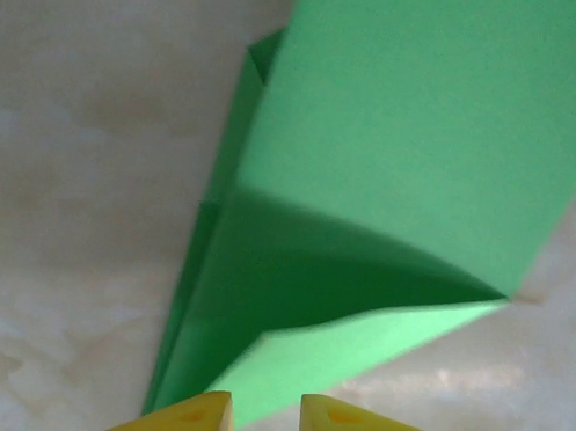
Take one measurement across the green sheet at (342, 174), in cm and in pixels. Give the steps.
Physical size ~ 10.1 cm
Edges: (223, 138), (546, 236)
Size in pixels = sqrt((546 - 223)**2 + (236 - 138)**2) = 338 px
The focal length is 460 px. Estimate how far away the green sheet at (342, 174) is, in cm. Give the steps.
Depth = focal length * physical size / size in pixels = 460 * 10.1 / 338 = 13.7 cm
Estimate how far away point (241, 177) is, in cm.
12.5
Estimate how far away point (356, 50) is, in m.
0.121
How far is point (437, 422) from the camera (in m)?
0.150
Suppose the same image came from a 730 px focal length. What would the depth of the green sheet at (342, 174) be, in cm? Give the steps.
Depth = focal length * physical size / size in pixels = 730 * 10.1 / 338 = 21.8 cm
